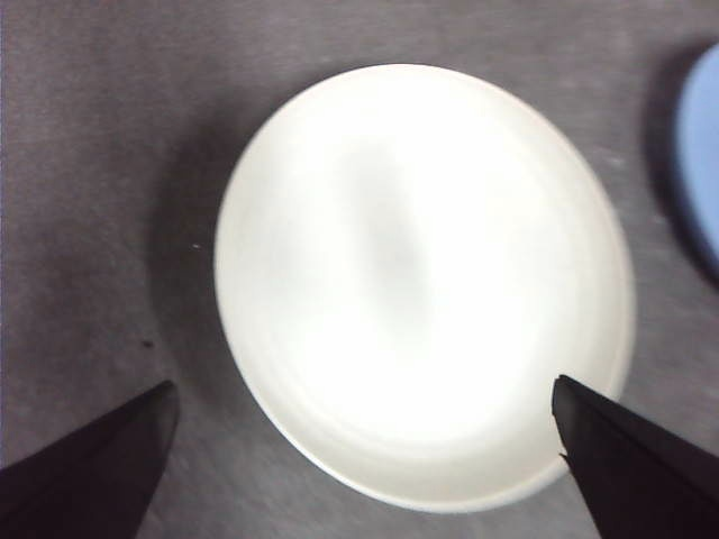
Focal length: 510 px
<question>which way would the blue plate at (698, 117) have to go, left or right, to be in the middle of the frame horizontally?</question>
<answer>left</answer>
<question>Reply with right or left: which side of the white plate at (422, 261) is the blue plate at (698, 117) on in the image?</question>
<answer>right</answer>
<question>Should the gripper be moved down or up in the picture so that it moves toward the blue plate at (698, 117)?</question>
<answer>up</answer>
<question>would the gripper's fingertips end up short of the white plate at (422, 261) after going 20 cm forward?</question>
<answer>No</answer>
